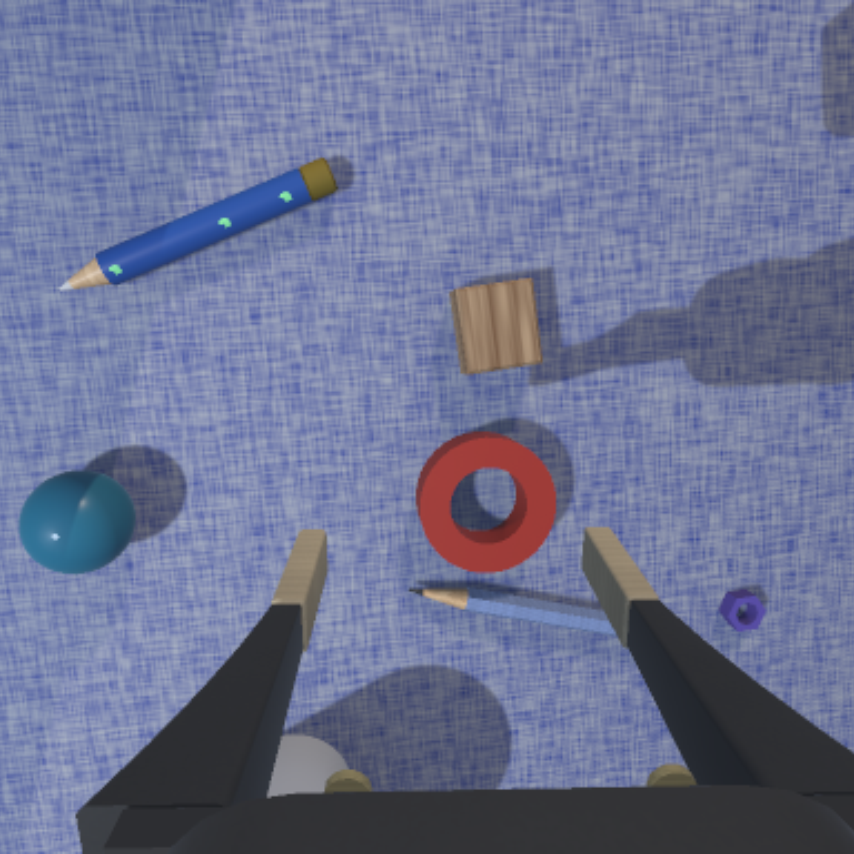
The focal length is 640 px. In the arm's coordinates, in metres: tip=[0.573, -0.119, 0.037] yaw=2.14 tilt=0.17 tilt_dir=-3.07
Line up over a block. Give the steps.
Block: pixel (497, 325)
Where the gripper would land: (412, 459)
Offset right in the image ≈ 0.033 m
Offset up in the image ≈ 0.056 m
Image right, in the arm's axes = (cos(yaw), sin(yaw)) = (cos(2.14), sin(2.14)) = (-0.539, 0.842)
Image up, in the arm's axes = (-sin(yaw), cos(yaw)) = (-0.842, -0.539)
Move = offset right · image right + offset up · image up = 0.033 · (-0.539, 0.842) + 0.056 · (-0.842, -0.539) = (-0.065, -0.002) m
New position = tip + move = (0.573, -0.119) + (-0.065, -0.002) = (0.508, -0.121) m
Distance to move = √((-0.065)² + (-0.002)²) = 0.065 m
Already lined up (within 0.02 m)? 0.065 ≥ 0.02, so no
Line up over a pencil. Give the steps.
Pencil: pixel (521, 608)
Where the gripper would land: (412, 459)
Offset right in the image ≈ 0.047 m
Offset up in the image ≈ -0.064 m
Image right, in the arm's axes = (cos(yaw), sin(yaw)) = (cos(2.14), sin(2.14)) = (-0.539, 0.842)
Image up, in the arm's axes = (-sin(yaw), cos(yaw)) = (-0.842, -0.539)
Move = offset right · image right + offset up · image up = 0.047 · (-0.539, 0.842) + (-0.064) · (-0.842, -0.539) = (0.029, 0.074) m
New position = tip + move = (0.573, -0.119) + (0.029, 0.074) = (0.602, -0.045) m
Distance to move = √(0.029² + 0.074²) = 0.079 m
Already lined up (within 0.02 m)? 0.079 ≥ 0.02, so no
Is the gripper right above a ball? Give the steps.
Ball: pixel (76, 521)
Where the gripper would land: (412, 459)
Offset right in the image ≈ -0.122 m
Offset up in the image ≈ -0.013 m
Image right, in the arm's axes = (cos(yaw), sin(yaw)) = (cos(2.14), sin(2.14)) = (-0.539, 0.842)
Image up, in the arm's axes = (-sin(yaw), cos(yaw)) = (-0.842, -0.539)
Move = offset right · image right + offset up · image up = -0.122 · (-0.539, 0.842) + (-0.013) · (-0.842, -0.539) = (0.077, -0.096) m
New position = tip + move = (0.573, -0.119) + (0.077, -0.096) = (0.650, -0.215) m
Distance to move = √(0.077² + (-0.096)²) = 0.123 m
Lined up (within 0.02 m)? 0.123 ≥ 0.02, so no
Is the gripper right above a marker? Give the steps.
Marker: pixel (205, 225)
Where the gripper would land: (412, 459)
Offset right in the image ≈ -0.079 m
Offset up in the image ≈ 0.094 m
Image right, in the arm's axes = (cos(yaw), sin(yaw)) = (cos(2.14), sin(2.14)) = (-0.539, 0.842)
Image up, in the arm's axes = (-sin(yaw), cos(yaw)) = (-0.842, -0.539)
Move = offset right · image right + offset up · image up = -0.079 · (-0.539, 0.842) + 0.094 · (-0.842, -0.539) = (-0.037, -0.117) m
New position = tip + move = (0.573, -0.119) + (-0.037, -0.117) = (0.536, -0.236) m
Distance to move = √((-0.037)² + (-0.117)²) = 0.123 m
Lined up (within 0.02 m)? 0.123 ≥ 0.02, so no
